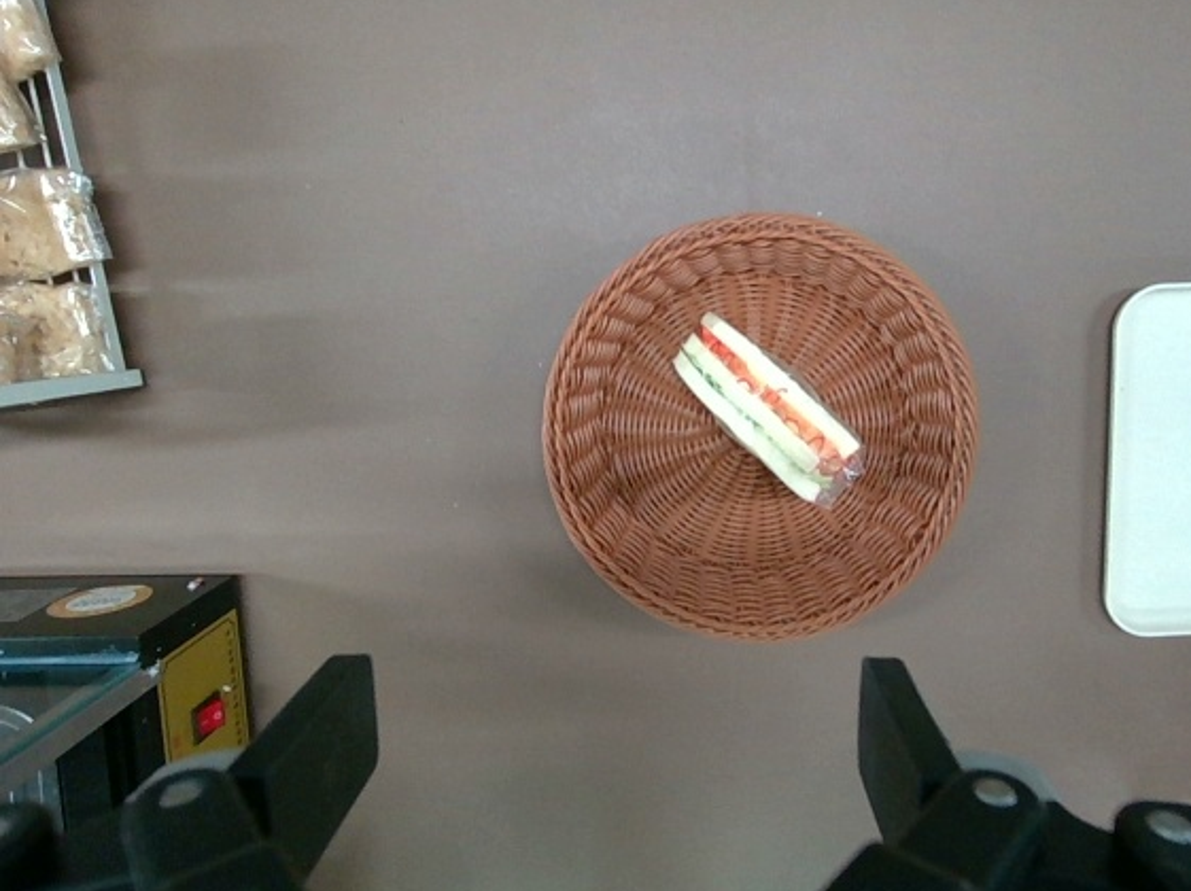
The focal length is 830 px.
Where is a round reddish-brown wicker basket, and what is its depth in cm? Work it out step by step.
Location: (671, 510)
Endpoints: (544, 427), (975, 427)
Size in the image = 975 - 544 = 431 px
Physical size ≈ 29.0 cm
Depth = focal length × physical size / size in the image = 830 × 29.0 / 431 = 55.8 cm
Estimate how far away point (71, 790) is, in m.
0.507
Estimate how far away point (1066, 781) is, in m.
0.647
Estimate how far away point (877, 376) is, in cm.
59.2
